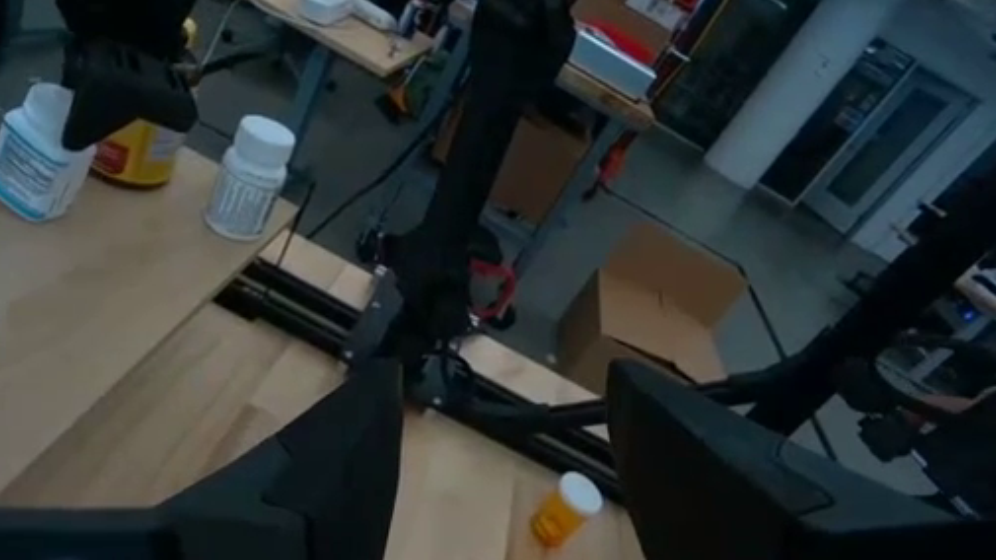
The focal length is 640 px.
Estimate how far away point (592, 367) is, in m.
2.427
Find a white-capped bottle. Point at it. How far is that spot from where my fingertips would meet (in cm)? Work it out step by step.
Where the fingertips would meet: at (515, 393), depth: about 11.0 cm
White-capped bottle: at (247, 184), depth: about 50.6 cm
Ahead = object depth - fingertip depth = 50.6 - 11.0 = 39.6 cm
Right of the fingertips: about -17.6 cm
Down from the fingertips: about -9.7 cm
Distance = sqrt(ahead^2 + right^2 + down^2) = sqrt(39.6^2 + (-17.6)^2 + (-9.7)^2) = 44.4 cm
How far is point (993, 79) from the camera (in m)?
5.143
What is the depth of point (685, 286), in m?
2.796
